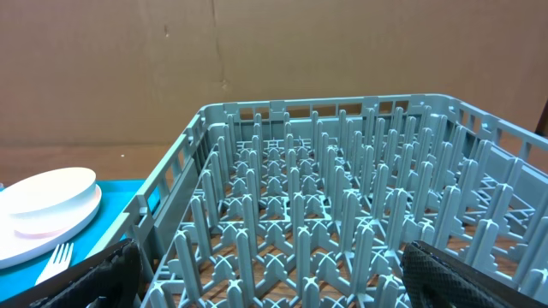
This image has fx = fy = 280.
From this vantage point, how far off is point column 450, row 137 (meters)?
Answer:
0.526 meters
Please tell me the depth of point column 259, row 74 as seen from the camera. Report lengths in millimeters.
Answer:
572 millimeters
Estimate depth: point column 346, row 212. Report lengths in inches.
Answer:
11.4 inches
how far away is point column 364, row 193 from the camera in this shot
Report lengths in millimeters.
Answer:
404 millimeters
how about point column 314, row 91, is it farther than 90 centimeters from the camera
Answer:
No
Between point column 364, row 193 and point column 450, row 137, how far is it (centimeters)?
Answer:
25.7 centimeters
